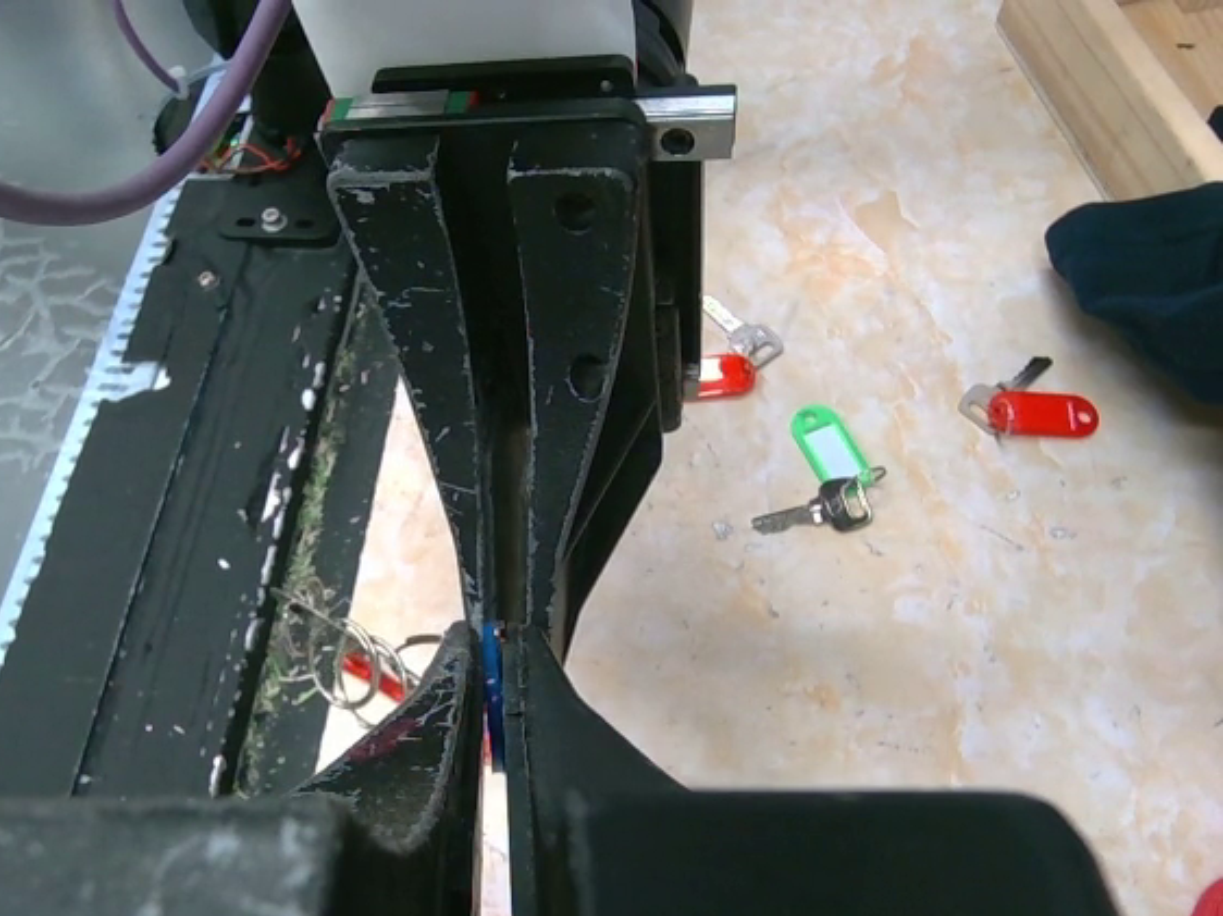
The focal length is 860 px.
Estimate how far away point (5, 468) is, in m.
0.43
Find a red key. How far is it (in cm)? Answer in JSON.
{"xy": [1013, 412], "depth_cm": 38.4}
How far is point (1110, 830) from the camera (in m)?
0.32
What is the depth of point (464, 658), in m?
0.12
